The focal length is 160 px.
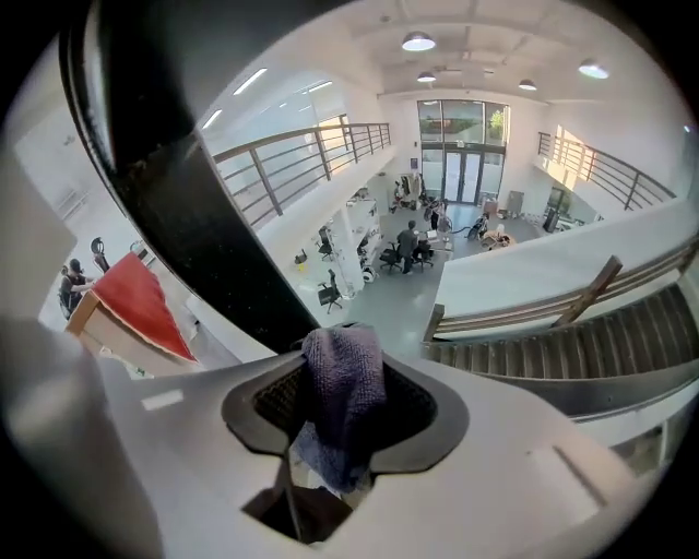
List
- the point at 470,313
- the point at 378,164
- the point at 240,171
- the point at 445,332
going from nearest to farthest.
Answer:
the point at 240,171 → the point at 470,313 → the point at 445,332 → the point at 378,164

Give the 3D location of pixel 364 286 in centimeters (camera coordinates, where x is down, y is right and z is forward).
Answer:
(32.9, 47.8, 447.5)

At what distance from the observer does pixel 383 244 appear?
5.618 m

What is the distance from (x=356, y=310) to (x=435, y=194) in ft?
20.284

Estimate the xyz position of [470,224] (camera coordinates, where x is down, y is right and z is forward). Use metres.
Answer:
(-1.873, 4.611, 5.229)

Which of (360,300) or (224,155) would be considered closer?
(224,155)

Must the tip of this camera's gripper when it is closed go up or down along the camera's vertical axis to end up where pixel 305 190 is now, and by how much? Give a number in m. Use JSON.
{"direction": "up", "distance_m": 1.268}

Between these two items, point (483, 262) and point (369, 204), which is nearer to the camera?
point (483, 262)

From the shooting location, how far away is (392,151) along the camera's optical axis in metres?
5.125

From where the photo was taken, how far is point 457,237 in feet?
15.625

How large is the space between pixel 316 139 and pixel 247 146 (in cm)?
126.2

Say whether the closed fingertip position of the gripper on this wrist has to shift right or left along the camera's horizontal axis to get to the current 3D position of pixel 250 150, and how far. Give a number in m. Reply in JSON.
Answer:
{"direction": "left", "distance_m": 0.927}

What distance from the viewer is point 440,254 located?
4027mm

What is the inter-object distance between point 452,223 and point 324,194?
5410 mm

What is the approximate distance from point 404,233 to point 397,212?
401.7cm

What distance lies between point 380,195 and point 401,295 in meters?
5.222

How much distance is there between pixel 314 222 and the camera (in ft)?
6.661

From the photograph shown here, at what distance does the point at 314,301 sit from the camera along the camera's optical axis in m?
4.656

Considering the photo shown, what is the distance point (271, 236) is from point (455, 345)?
127.75 inches

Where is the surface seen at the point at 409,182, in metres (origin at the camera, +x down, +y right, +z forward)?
(-3.820, 2.598, 6.173)

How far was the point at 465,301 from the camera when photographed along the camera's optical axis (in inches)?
73.49

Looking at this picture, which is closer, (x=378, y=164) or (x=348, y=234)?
(x=348, y=234)

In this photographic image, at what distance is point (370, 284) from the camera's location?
4.459m

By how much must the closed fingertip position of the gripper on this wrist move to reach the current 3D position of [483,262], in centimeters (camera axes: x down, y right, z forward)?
(-17.4, 140.2, 130.8)

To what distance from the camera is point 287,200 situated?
1958 millimetres

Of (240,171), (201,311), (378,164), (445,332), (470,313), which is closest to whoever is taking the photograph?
(201,311)

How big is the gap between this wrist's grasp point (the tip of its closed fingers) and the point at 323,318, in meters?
4.255
